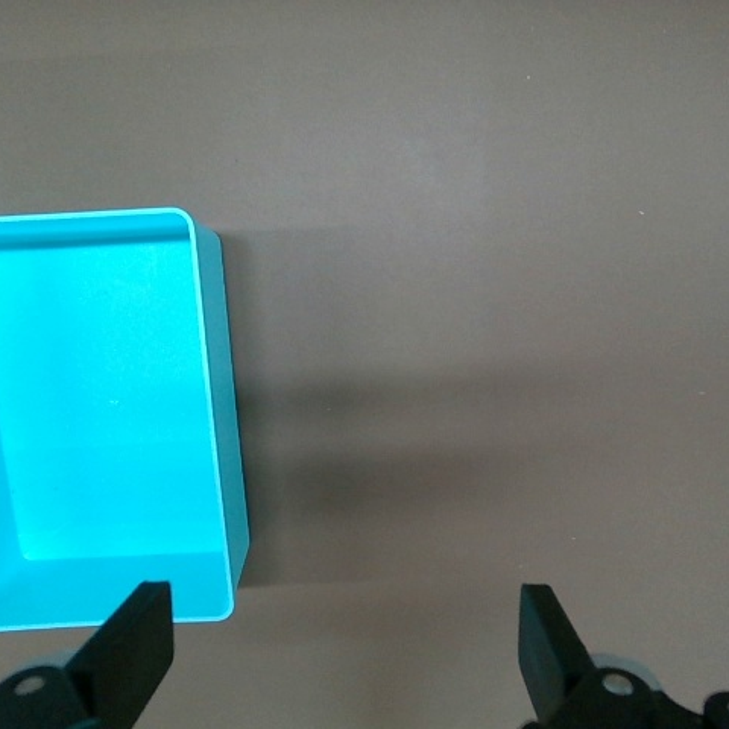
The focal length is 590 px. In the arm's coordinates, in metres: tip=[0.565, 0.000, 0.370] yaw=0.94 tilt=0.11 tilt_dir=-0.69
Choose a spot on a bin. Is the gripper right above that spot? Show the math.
Bin: at (217, 412)
Spot straight below the gripper: (377, 357)
Gap right in the picture: about -0.122 m
Gap up in the picture: about -0.026 m
Picture right, in the arm's axes = (cos(yaw), sin(yaw)) = (cos(0.94), sin(0.94)) = (0.590, 0.808)
Picture up, in the arm's axes = (-sin(yaw), cos(yaw)) = (-0.808, 0.590)
Move = gap right * picture right + gap up * picture up = -0.122 * (0.590, 0.808) + (-0.026) * (-0.808, 0.590) = (-0.051, -0.114) m
New position = tip + move = (0.565, 0.000) + (-0.051, -0.114) = (0.514, -0.114) m
Length of the move = sqrt((-0.051)^2 + (-0.114)^2) = 0.125 m
Lined up (within 0.02 m)? 0.125 >= 0.02, so no
